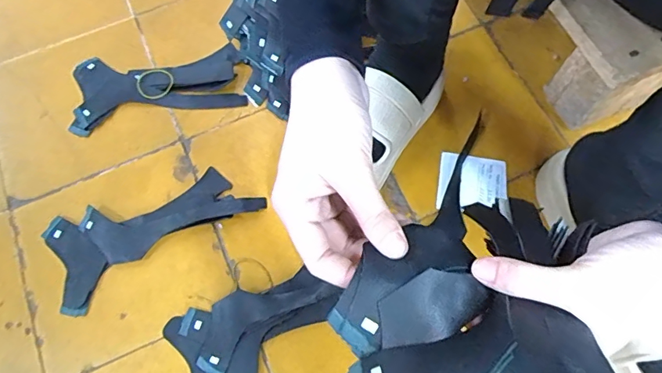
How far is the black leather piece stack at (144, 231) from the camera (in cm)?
50.0
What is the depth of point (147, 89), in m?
0.558
